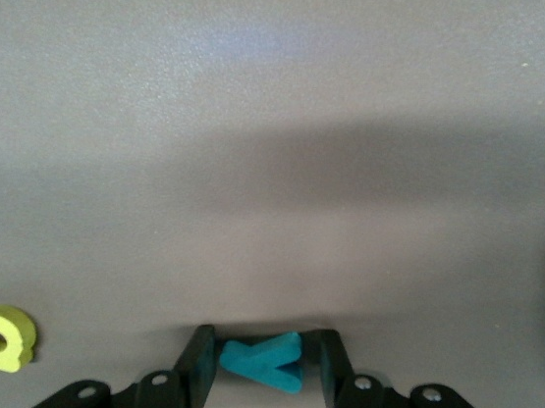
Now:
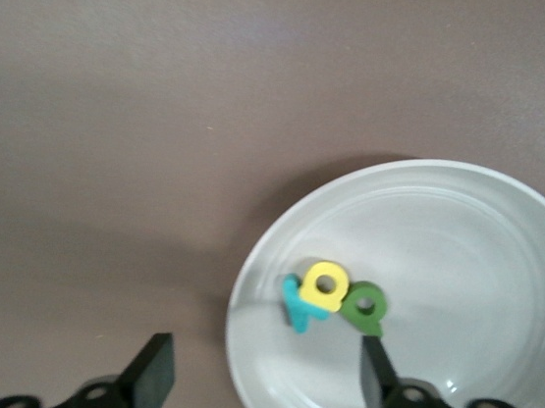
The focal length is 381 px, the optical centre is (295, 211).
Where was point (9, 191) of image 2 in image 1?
[239, 260]
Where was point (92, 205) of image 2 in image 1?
[363, 242]
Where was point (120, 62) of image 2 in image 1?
[368, 11]
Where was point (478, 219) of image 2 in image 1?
out of view
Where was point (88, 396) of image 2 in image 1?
on the gripper
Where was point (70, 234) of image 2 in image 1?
[337, 294]
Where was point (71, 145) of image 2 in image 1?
[316, 164]
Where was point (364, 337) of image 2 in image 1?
on the gripper
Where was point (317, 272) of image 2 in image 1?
out of view
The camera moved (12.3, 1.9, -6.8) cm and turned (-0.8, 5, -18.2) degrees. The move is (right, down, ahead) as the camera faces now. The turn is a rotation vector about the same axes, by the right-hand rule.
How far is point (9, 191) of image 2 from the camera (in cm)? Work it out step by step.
In image 1: (239, 260)
Lens distortion: small
Corrected for the turn = (239, 260) rotated by (0.8, -5, 18.2) degrees = (193, 230)
Parallax in x = 193 - 9 = 184 px
Pixels from centre = 193 - 295 = -102 px
Depth = (focal length × move right - pixels from centre × move ahead) / parallax = (381 × 12.3 - (-102) × (-6.8)) / 184 = (4686.3 - 693.6) / 184 = 3992.7 / 184 = 21.7 cm
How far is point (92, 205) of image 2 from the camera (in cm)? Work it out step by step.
In image 1: (363, 242)
Lens distortion: small
Corrected for the turn = (363, 242) rotated by (0.8, -5, 18.2) degrees = (318, 251)
Parallax in x = 318 - 92 = 226 px
Pixels from centre = 318 - 295 = 23 px
Depth = (focal length × move right - pixels from centre × move ahead) / parallax = (381 × 12.3 - 23 × (-6.8)) / 226 = (4686.3 - (-156.4)) / 226 = 4842.7 / 226 = 21.4 cm
